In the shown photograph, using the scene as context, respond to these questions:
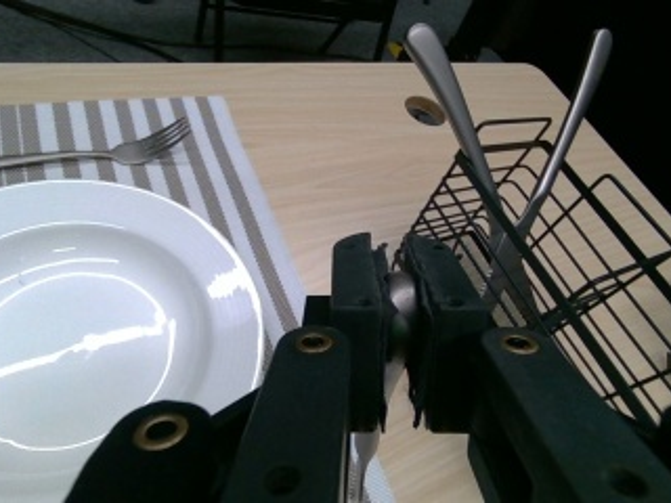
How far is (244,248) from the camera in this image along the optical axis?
34.1 cm

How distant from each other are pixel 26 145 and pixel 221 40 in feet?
2.809

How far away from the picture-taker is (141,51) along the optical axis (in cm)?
140.4

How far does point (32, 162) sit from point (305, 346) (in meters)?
0.345

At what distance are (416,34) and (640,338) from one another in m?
0.341

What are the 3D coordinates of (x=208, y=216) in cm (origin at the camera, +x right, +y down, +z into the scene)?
(-9.6, -2.6, 34.8)

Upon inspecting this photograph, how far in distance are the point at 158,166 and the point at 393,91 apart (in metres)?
0.272

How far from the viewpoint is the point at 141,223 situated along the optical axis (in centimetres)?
29.7

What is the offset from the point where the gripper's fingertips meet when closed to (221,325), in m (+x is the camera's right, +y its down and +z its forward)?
(-0.081, 0.037, 0.161)

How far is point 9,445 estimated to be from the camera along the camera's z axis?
23.5 centimetres

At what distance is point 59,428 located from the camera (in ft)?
0.805

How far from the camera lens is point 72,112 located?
1.221ft

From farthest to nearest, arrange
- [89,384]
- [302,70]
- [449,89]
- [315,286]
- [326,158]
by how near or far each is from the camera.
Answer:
[302,70]
[326,158]
[315,286]
[89,384]
[449,89]

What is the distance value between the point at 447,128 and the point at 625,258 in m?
0.226

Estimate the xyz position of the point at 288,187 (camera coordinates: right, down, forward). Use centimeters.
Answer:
(-3.9, -5.4, 38.7)

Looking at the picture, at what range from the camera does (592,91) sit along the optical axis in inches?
10.69

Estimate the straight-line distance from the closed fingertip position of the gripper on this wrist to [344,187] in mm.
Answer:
298

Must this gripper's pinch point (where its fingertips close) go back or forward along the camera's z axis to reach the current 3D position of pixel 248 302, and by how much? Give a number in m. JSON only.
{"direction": "forward", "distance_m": 0.168}

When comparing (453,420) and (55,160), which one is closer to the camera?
(453,420)

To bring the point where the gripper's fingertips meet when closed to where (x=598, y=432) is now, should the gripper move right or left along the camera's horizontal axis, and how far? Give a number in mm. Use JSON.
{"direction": "right", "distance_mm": 18}

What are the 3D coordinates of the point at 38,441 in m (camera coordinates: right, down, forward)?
(-0.154, 0.099, 0.240)

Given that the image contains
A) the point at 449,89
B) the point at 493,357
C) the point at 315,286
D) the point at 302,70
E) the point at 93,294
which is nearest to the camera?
the point at 493,357

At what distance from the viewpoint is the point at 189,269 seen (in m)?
0.291

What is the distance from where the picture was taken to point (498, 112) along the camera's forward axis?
21.19 inches

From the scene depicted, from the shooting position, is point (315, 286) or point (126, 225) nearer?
point (126, 225)

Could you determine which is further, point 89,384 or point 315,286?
point 315,286
